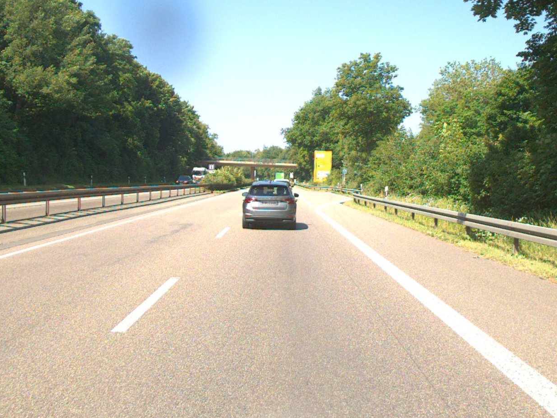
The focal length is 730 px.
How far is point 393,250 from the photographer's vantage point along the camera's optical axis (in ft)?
54.7

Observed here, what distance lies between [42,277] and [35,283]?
79cm

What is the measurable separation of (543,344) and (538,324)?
108 centimetres

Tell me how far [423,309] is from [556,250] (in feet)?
21.9

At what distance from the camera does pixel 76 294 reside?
10.0 meters

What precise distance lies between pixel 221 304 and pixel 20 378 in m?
3.66

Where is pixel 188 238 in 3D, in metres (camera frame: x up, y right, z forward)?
(-0.72, -2.37, 19.43)

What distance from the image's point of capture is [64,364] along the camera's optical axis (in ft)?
20.5

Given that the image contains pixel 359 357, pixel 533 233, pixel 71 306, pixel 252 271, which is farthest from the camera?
pixel 533 233

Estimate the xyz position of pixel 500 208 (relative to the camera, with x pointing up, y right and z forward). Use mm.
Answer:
(12, 6521, 21410)

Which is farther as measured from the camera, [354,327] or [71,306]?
[71,306]

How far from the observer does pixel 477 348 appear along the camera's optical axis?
7.02 m

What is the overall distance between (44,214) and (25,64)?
145 ft

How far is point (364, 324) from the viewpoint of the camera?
8.04m

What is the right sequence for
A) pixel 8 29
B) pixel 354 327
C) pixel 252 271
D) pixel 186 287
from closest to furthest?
pixel 354 327, pixel 186 287, pixel 252 271, pixel 8 29

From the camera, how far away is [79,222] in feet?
81.0

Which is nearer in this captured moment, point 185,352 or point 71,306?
point 185,352

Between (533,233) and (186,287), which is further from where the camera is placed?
(533,233)

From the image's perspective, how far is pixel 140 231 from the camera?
21518mm

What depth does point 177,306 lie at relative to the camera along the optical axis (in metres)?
9.13

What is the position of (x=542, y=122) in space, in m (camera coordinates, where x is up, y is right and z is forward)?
(1.91, 6.15, 16.87)

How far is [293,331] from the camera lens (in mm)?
7546

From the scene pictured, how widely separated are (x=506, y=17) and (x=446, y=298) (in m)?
13.5
